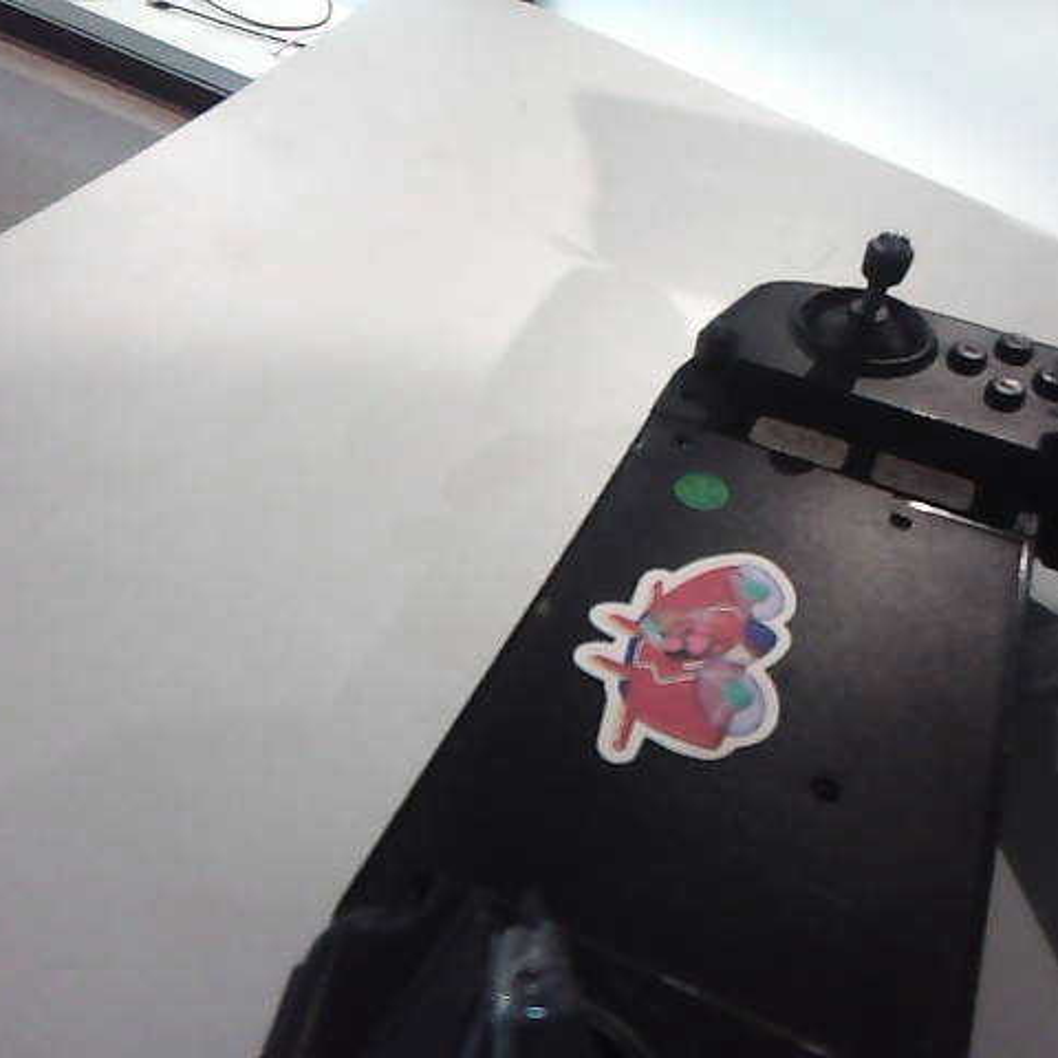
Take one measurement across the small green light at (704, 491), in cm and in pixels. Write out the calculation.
Physical size ≈ 1.1 cm
Edge pixels: (673, 491), (728, 491)
Size in the image = 728 − 673 = 55 px
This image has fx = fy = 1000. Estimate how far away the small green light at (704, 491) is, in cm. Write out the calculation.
Distance = focal length × physical size / size in the image = 1000 × 1.1 / 55 = 20.0 cm
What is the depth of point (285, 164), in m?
0.290
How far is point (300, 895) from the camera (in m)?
0.153
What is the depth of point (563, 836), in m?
0.139
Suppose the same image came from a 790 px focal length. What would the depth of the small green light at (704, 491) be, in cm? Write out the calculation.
Distance = focal length × physical size / size in the image = 790 × 1.1 / 55 = 15.8 cm
